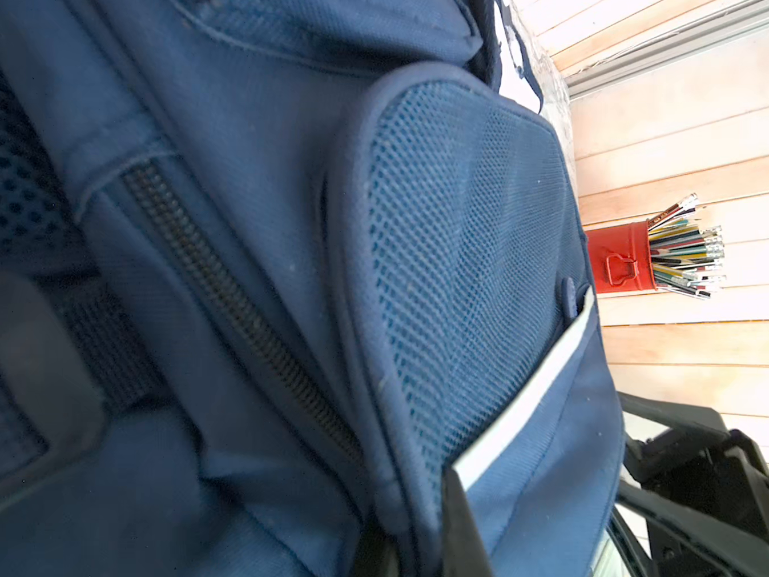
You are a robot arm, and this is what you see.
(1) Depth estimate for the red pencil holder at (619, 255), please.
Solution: 20.1 in
